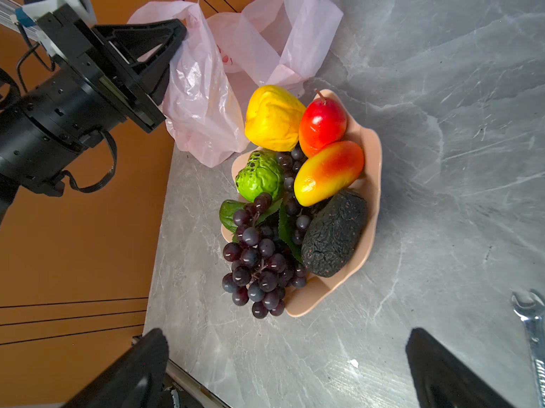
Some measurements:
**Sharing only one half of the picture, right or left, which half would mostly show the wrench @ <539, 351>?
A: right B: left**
A

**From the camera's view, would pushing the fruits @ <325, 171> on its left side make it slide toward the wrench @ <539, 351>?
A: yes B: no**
A

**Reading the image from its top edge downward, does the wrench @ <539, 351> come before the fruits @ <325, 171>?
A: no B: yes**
A

